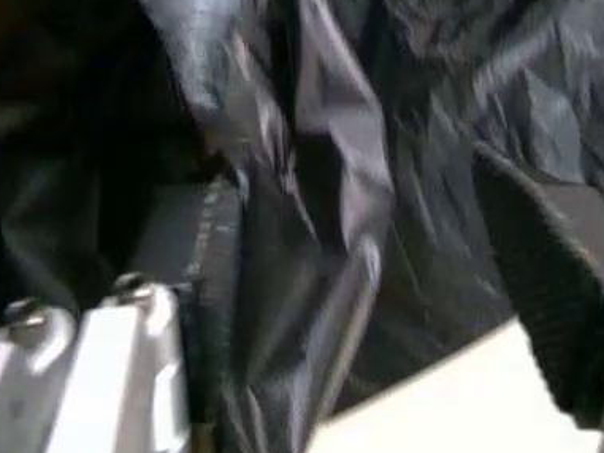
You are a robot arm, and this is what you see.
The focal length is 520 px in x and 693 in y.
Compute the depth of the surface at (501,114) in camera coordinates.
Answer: 34.3 centimetres
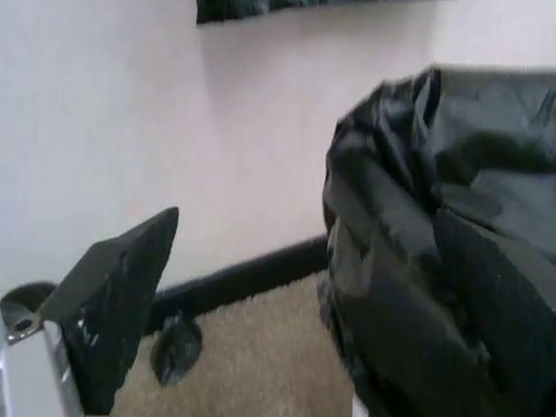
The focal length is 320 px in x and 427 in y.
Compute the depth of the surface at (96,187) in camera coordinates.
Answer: 36.5 centimetres
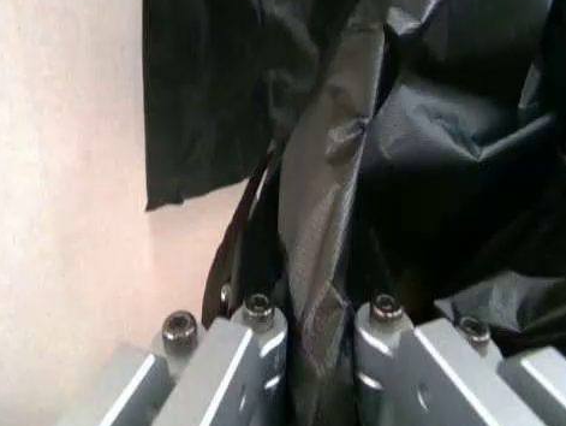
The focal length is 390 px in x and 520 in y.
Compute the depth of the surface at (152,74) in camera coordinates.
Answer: 22.5 centimetres
